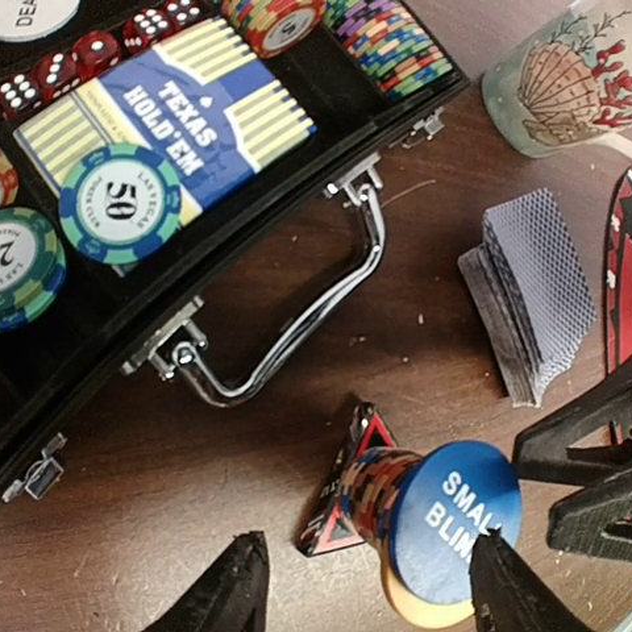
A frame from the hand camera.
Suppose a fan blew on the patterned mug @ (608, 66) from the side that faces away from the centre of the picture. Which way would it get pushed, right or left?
left

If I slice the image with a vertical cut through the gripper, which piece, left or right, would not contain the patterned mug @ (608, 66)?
left

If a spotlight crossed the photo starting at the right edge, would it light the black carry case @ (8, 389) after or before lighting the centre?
after

